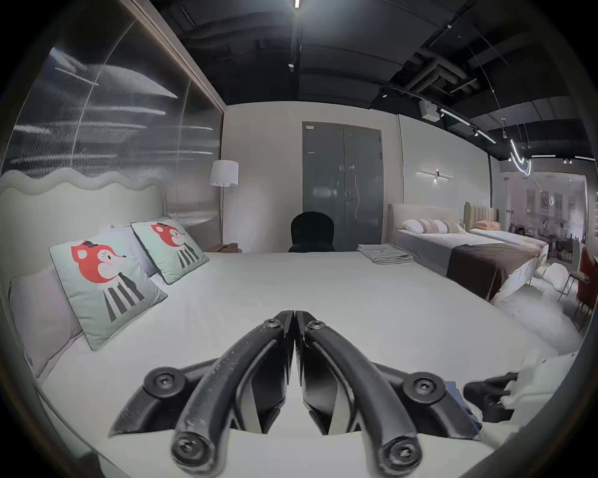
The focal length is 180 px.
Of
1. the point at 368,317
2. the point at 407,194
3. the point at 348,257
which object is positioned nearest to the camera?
the point at 368,317

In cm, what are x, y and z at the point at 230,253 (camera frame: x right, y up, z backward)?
(-52.7, -11.6, -128.0)

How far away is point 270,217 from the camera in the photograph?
109.43 inches

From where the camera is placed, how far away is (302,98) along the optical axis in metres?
2.398

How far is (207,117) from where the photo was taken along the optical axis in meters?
1.947

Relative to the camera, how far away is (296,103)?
2475mm

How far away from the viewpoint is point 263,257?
121.1 cm

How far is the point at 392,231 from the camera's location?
2771 millimetres

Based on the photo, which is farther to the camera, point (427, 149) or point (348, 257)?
point (427, 149)

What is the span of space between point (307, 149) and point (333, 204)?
0.999 metres

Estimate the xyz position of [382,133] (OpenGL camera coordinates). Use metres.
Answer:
(1.515, 1.927, -2.652)

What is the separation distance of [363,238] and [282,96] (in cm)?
290.4

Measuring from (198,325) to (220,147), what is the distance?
115.17 inches

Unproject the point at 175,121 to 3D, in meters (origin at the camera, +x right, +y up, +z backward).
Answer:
(-1.280, 1.210, -1.268)

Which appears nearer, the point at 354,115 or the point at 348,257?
the point at 348,257

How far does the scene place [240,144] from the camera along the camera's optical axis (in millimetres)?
2552

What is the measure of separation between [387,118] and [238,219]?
10.898 feet

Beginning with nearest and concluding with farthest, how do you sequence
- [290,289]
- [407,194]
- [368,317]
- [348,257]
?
[368,317]
[290,289]
[348,257]
[407,194]

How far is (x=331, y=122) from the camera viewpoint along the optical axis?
101.44 inches

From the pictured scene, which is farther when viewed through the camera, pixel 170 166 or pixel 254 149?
pixel 254 149

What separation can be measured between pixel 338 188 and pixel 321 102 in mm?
1607

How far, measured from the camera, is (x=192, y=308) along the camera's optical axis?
54.2 cm

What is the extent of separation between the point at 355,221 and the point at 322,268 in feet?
7.022
